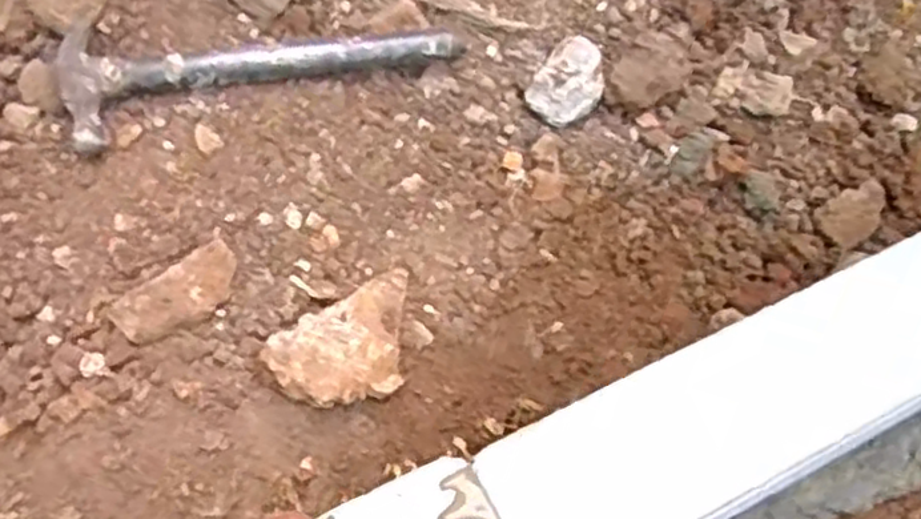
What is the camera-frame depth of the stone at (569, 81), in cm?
78.0
